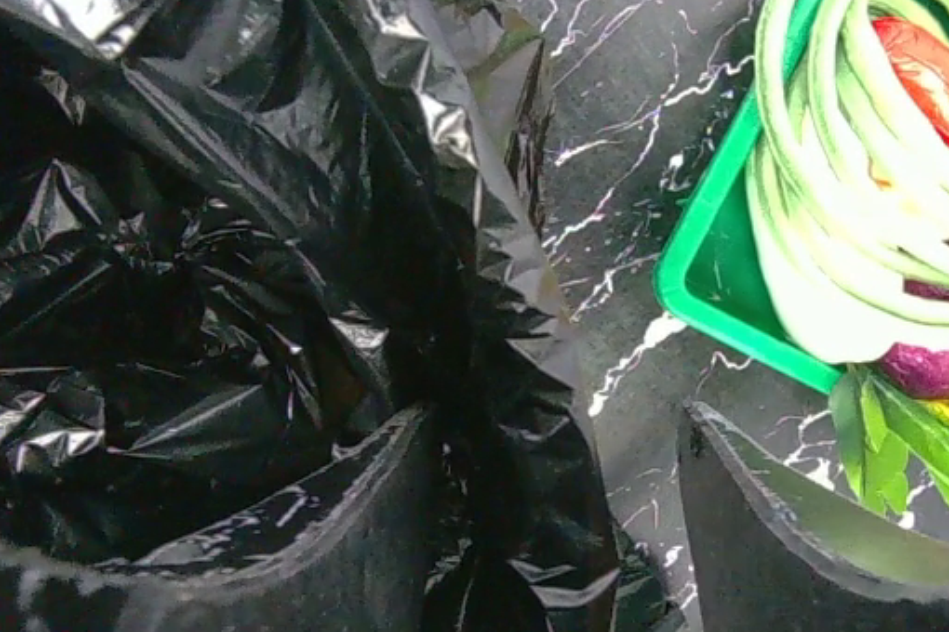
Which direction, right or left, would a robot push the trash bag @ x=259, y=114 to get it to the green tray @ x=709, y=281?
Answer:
right
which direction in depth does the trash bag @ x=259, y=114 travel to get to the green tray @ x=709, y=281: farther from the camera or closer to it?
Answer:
farther
